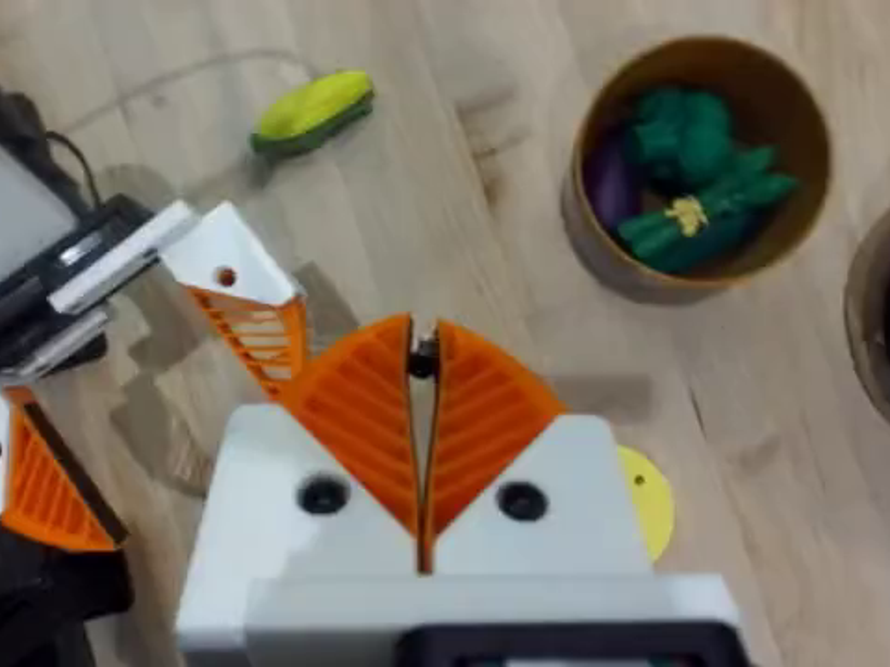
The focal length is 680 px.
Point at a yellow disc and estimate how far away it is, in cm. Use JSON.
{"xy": [651, 497], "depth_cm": 44.3}
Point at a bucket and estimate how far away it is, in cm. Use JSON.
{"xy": [722, 65], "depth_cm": 39.4}
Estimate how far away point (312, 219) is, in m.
0.484
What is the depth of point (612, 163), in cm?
42.8
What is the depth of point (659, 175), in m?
0.422
